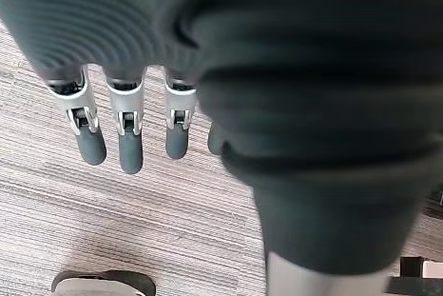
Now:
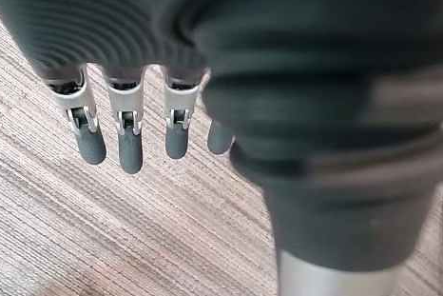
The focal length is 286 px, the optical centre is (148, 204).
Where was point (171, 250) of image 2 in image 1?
[151, 201]
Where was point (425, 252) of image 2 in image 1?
hidden
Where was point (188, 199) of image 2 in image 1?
[152, 157]
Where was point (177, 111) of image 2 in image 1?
on the gripper
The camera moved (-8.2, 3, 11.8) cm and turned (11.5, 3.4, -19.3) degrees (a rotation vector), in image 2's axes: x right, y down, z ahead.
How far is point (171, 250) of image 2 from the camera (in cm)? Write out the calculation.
In image 1: (151, 201)
Lens distortion: small
With the camera's turn undone = (151, 201) rotated by (-11.5, -3.4, 19.3) degrees = (125, 256)
Disparity in x = 125 - 171 = -46 px
Pixels from centre = 125 - 148 = -23 px
Depth = (focal length · move right - pixels from centre · move ahead) / disparity = (286 · (-8.2) - (-23) · 11.8) / (-46) = (-2345.2 - (-271.4)) / (-46) = -2073.8 / (-46) = 45.1 cm
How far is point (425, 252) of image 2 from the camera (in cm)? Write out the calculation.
In image 1: hidden, so can't triangulate
Depth by eye ≈ 61.1 cm
